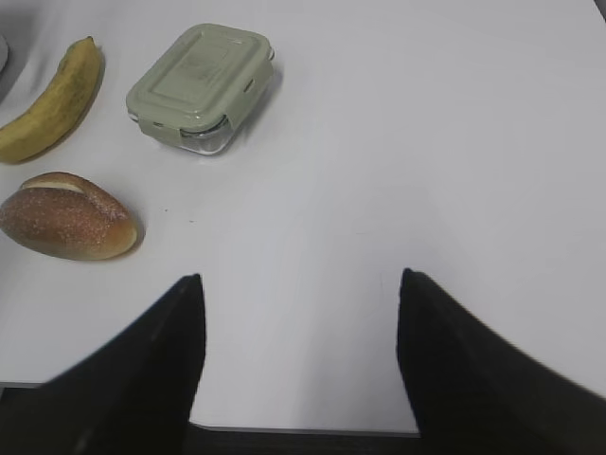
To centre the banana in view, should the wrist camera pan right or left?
Left.
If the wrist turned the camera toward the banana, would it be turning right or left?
Left.
